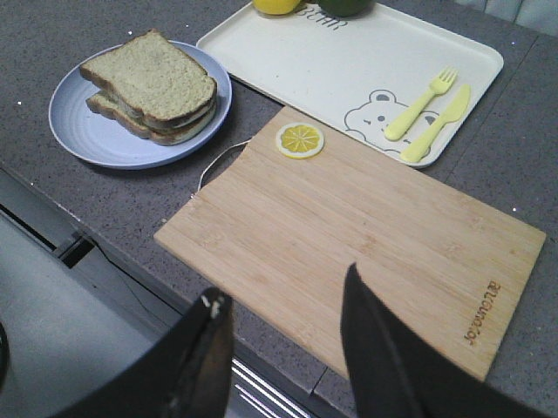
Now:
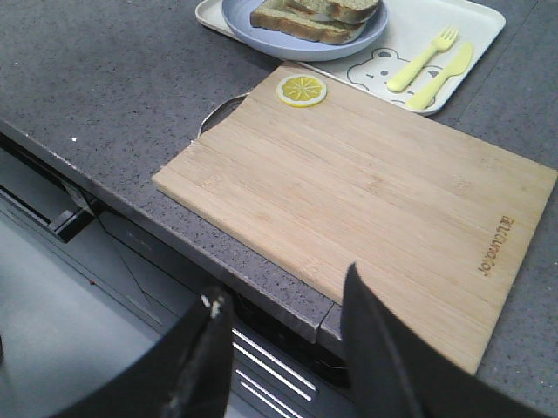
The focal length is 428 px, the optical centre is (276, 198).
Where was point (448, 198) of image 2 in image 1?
[438, 262]
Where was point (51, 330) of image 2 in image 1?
[56, 332]
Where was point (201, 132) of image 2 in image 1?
[201, 186]
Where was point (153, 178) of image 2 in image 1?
[155, 235]
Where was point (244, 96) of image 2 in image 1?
[244, 144]
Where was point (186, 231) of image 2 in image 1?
[186, 289]
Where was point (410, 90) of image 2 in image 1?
[406, 138]
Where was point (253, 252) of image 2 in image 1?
[250, 313]
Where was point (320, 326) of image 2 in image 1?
[313, 391]
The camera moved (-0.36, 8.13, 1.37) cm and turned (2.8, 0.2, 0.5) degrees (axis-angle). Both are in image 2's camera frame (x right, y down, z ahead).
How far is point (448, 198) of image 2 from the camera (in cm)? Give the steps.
Same point in image 1: (438, 262)
Lens distortion: small
With the camera's turn undone = (438, 262) rotated by (-2.8, -0.2, -0.5) degrees = (438, 282)
Shift in y = 282 − 198 = 84 px
Pixels from centre = 282 − 198 = 84 px
Depth = (focal length × move down − pixels from centre × move ahead) ÷ shift = (428 × 8.13 − 84 × 1.37) ÷ 84 = (3479.64 − 115.08) ÷ 84 = 3364.56 ÷ 84 = 40.1 cm
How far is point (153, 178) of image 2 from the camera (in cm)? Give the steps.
Same point in image 1: (155, 235)
Lens distortion: small
With the camera's turn undone = (155, 235) rotated by (-2.8, -0.2, -0.5) degrees = (153, 257)
Shift in y = 257 − 178 = 79 px
Pixels from centre = 257 − 198 = 59 px
Depth = (focal length × move down − pixels from centre × move ahead) ÷ shift = (428 × 8.13 − 59 × 1.37) ÷ 79 = (3479.64 − 80.83) ÷ 79 = 3398.81 ÷ 79 = 43.0 cm
